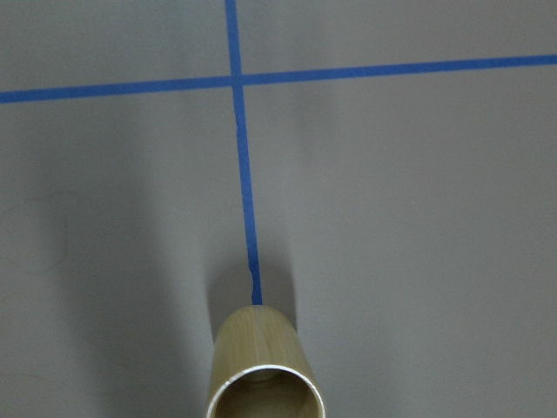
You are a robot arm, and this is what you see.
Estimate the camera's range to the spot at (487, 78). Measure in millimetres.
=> 405 millimetres.
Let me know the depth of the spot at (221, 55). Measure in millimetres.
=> 375 millimetres.
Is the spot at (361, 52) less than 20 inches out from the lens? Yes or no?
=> Yes.
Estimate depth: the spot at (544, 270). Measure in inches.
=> 16.8 inches.
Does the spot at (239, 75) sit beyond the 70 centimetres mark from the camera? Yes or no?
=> No.
